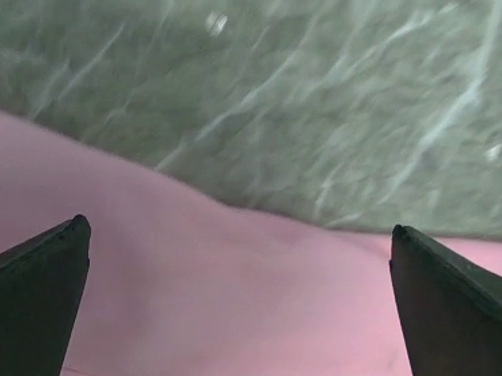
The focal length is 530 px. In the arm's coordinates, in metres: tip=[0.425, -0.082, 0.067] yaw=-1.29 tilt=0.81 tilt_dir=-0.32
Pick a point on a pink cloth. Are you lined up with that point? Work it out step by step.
Pink cloth: at (238, 356)
Going straight down, the gripper lands at: (168, 187)
Offset right in the image ≈ 0.030 m
Offset up in the image ≈ -0.083 m
Image right, in the arm's axes = (cos(yaw), sin(yaw)) = (cos(-1.29), sin(-1.29)) = (0.277, -0.961)
Image up, in the arm's axes = (-sin(yaw), cos(yaw)) = (0.961, 0.277)
Move = offset right × image right + offset up × image up = 0.030 × (0.277, -0.961) + (-0.083) × (0.961, 0.277) = (-0.071, -0.052) m
Goal = tip + move = (0.425, -0.082) + (-0.071, -0.052) = (0.354, -0.134) m
Length of the move = √((-0.071)² + (-0.052)²) = 0.088 m
Lined up (within 0.02 m)? 0.088 ≥ 0.02, so no
